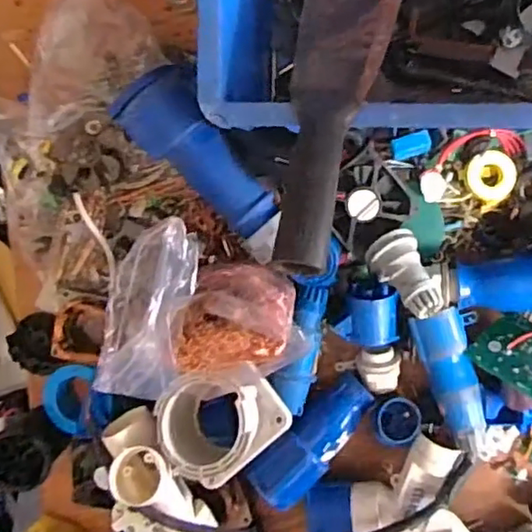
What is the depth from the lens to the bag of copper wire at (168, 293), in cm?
52.5
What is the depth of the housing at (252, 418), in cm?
58.6
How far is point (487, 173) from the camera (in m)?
0.587
